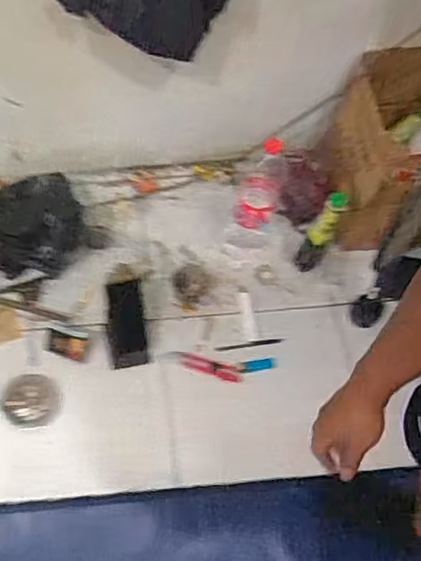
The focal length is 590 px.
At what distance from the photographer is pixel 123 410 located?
1.18 m

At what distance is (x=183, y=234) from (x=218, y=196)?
0.497ft

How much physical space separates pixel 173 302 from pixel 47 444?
1.395ft

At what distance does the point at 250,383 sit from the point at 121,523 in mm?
403

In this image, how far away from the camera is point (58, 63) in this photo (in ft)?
3.99

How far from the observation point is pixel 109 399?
118.8 centimetres

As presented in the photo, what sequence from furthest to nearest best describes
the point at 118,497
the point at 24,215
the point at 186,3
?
the point at 24,215 → the point at 186,3 → the point at 118,497

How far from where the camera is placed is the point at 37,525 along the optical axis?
1020 millimetres

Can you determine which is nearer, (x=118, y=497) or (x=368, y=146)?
(x=118, y=497)

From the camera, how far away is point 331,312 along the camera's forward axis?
137.3 centimetres

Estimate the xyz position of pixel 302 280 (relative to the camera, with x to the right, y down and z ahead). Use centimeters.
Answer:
(20.2, 0.9, 140.9)

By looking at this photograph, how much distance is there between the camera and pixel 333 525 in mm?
1126

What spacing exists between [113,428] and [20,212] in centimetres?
53.6

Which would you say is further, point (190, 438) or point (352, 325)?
point (352, 325)

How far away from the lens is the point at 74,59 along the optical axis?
48.18 inches

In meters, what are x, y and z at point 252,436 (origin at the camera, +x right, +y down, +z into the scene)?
(0.085, 0.327, 1.211)

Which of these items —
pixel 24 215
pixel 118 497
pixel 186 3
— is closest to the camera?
pixel 118 497

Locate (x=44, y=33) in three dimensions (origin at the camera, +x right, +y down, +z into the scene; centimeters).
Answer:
(-31.4, -45.2, 113.8)

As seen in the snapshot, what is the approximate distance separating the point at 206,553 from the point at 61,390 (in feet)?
1.42

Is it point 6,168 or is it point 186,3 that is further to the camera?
point 6,168

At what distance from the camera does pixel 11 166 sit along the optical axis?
4.707 feet

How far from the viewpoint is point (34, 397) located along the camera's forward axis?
1.15m

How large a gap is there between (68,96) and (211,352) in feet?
2.08
